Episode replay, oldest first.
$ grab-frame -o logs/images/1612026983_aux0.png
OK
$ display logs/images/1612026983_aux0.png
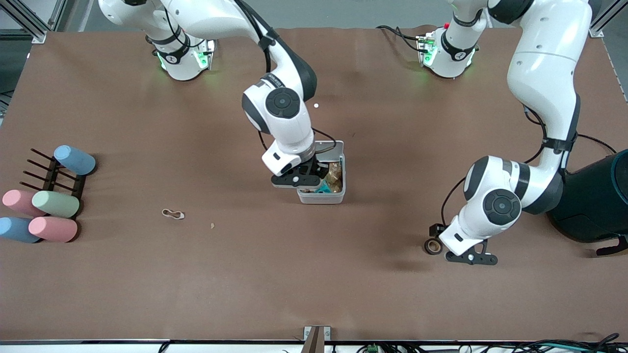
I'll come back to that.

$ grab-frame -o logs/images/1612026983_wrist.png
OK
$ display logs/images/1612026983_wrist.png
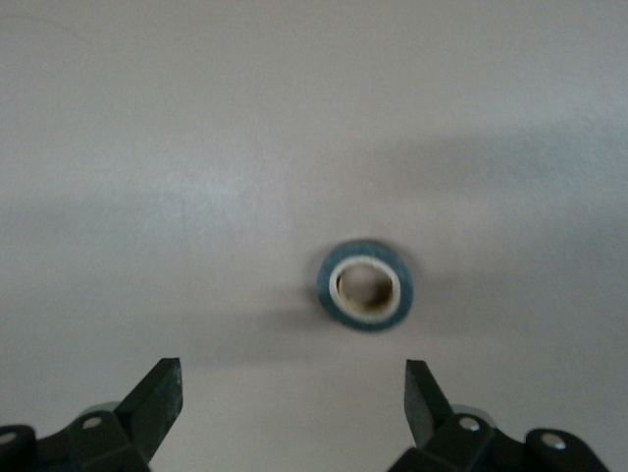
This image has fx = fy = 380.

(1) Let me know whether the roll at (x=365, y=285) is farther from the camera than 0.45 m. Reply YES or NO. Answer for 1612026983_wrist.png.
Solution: NO
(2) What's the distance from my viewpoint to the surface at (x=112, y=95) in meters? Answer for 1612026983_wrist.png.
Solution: 0.223
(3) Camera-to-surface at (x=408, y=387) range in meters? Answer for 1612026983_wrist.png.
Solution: 0.145
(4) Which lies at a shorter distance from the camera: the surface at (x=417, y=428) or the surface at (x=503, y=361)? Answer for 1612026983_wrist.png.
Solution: surface at (x=417, y=428)
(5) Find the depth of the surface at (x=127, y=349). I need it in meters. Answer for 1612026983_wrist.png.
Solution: 0.246
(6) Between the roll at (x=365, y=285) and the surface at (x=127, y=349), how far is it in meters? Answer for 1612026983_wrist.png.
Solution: 0.159
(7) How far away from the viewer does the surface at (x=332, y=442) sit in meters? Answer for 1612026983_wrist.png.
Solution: 0.239
